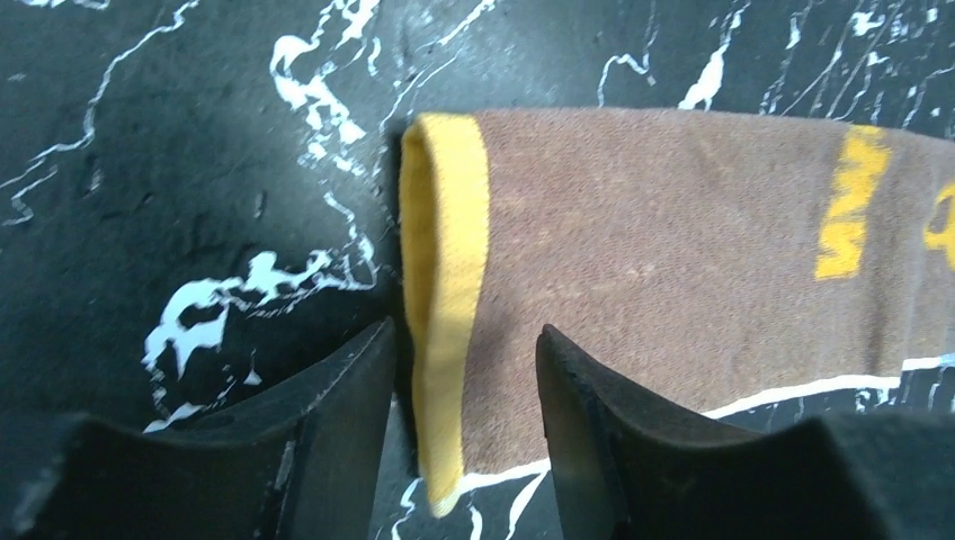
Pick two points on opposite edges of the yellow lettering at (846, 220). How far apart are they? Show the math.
True size ≈ 7.0 cm
Edge pixels: (830, 278), (873, 127)
Size in pixels = √((873 - 830)² + (278 - 127)²) = 157 px
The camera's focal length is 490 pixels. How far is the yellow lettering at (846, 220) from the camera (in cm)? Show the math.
Distance = focal length × true size / size in pixels = 490 × 7.0 / 157 = 21.8 cm
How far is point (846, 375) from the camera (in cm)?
24.6
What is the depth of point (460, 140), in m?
0.13
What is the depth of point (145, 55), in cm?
11.3
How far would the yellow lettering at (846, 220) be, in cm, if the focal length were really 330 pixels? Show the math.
Distance = focal length × true size / size in pixels = 330 × 7.0 / 157 = 14.7 cm
